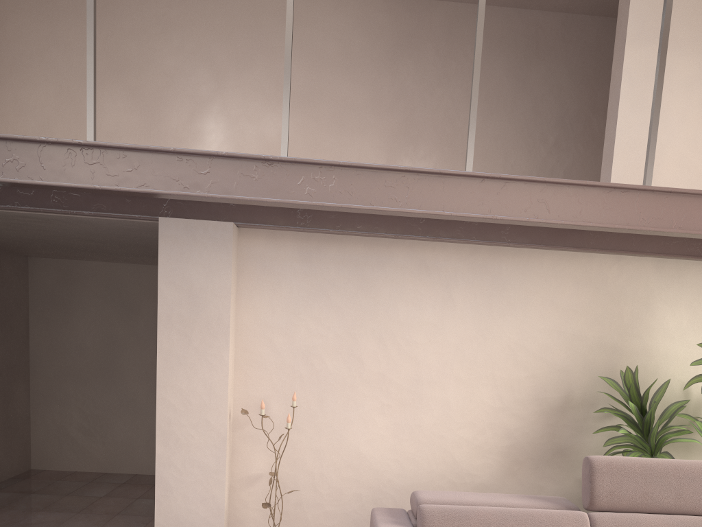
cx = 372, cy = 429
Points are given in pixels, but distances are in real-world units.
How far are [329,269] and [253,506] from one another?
149 centimetres

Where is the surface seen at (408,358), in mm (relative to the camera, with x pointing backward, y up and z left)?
(-3731, 427, -217)

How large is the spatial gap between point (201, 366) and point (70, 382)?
317 cm

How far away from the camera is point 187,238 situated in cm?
339

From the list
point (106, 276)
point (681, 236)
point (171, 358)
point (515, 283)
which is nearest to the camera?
point (681, 236)

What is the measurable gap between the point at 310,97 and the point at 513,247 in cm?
265

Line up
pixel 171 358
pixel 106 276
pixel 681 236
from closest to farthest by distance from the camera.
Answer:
pixel 681 236 → pixel 171 358 → pixel 106 276

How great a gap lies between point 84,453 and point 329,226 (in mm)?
3852

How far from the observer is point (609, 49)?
17.3 ft

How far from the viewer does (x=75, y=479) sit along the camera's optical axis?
5.76 m

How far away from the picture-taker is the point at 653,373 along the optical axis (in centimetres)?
383

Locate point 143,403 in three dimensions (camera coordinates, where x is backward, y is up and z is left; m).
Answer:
(-6.05, 0.25, 2.22)

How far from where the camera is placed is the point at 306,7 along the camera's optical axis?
5.10 metres

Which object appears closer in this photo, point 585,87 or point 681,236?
point 681,236

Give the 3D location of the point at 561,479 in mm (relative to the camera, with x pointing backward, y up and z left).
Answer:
(-3894, -315, -1185)

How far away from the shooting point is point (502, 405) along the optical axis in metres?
3.80

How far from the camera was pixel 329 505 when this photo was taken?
12.6ft

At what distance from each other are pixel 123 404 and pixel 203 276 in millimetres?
3076

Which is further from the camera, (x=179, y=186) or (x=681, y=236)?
(x=681, y=236)

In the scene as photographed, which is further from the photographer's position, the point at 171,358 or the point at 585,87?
the point at 585,87

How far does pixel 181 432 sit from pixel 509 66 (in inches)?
165

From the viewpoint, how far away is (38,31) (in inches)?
197

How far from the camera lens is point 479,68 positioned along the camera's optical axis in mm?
2858
